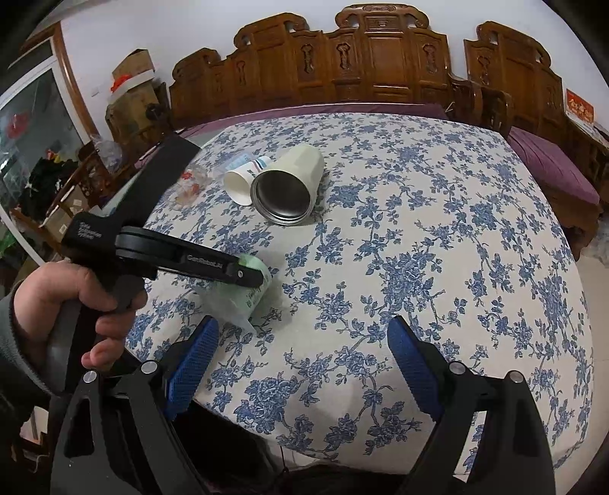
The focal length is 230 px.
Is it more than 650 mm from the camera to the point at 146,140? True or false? True
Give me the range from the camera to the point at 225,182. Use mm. 388 mm
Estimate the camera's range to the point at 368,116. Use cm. 60.4 cm
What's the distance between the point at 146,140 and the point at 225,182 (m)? 1.782 m
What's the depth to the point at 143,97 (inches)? 51.7 in
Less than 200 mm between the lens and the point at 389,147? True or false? False
